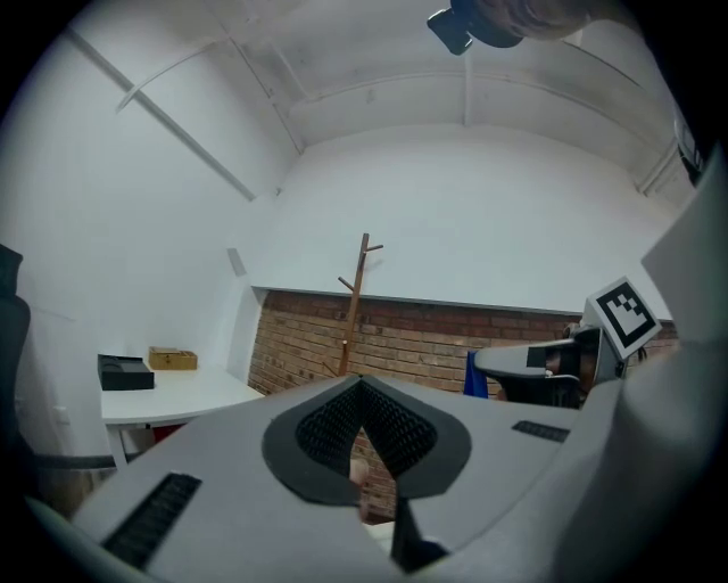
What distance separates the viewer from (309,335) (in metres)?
1.022

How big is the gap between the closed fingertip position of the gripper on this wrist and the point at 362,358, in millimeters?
840

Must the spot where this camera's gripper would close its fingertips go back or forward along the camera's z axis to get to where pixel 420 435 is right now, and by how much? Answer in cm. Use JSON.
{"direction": "back", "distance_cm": 5.2}

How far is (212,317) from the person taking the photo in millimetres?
924

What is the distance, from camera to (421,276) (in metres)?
0.781

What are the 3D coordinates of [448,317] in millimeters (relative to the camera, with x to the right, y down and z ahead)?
(449, 130, 817)

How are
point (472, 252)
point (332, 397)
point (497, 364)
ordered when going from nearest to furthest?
point (332, 397) → point (497, 364) → point (472, 252)

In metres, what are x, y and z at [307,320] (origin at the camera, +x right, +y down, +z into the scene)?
(-0.338, 0.183, 1.058)

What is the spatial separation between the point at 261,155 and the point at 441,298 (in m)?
1.686

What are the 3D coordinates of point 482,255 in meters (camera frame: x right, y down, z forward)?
(0.583, -0.173, 0.713)

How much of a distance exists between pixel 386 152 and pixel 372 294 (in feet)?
3.739

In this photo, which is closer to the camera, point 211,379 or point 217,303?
point 211,379

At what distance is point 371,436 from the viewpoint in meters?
0.089

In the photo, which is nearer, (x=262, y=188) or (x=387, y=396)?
(x=387, y=396)

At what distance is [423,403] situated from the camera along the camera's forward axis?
0.069 m

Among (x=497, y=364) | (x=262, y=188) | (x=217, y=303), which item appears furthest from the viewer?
(x=262, y=188)

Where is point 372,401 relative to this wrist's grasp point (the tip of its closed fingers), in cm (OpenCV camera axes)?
(-0.1, 1.2, -1.8)

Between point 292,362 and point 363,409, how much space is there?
1.068 meters

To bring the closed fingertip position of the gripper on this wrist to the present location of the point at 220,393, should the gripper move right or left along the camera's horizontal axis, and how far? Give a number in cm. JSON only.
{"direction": "left", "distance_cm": 71.9}

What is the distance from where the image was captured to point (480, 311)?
77.3cm

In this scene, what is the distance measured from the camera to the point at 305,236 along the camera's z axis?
3.527ft

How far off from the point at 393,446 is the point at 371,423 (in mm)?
22

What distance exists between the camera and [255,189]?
1.118 meters

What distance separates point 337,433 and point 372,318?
0.866 metres

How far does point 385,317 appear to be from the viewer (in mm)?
918

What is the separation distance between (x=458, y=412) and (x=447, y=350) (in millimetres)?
847

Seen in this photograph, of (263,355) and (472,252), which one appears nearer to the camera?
(472,252)
